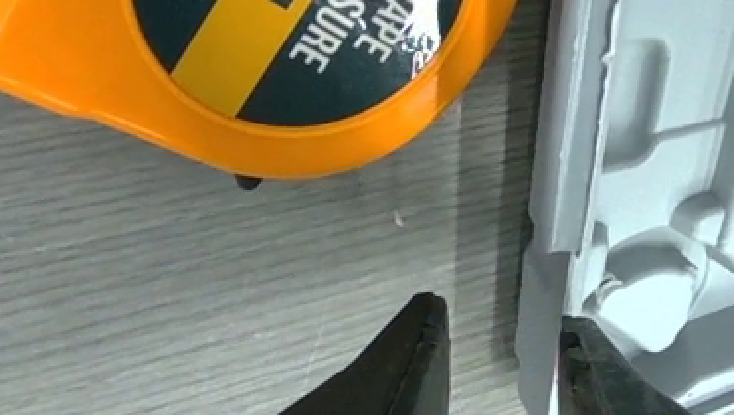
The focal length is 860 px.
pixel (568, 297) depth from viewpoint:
15.3 cm
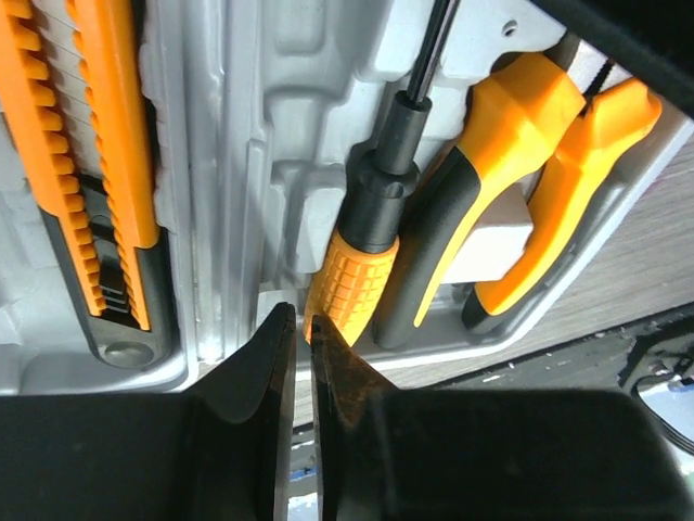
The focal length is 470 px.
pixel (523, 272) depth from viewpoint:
15.9 cm
